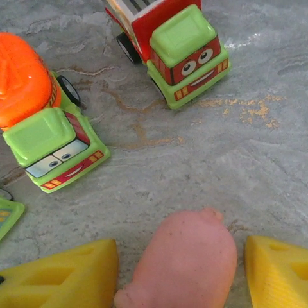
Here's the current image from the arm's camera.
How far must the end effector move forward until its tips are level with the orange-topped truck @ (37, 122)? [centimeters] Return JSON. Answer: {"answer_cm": 0.6}
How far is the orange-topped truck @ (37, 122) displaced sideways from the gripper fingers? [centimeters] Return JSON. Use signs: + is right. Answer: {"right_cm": -4.5}
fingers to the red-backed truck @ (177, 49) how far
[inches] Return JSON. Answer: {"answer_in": 2.8}
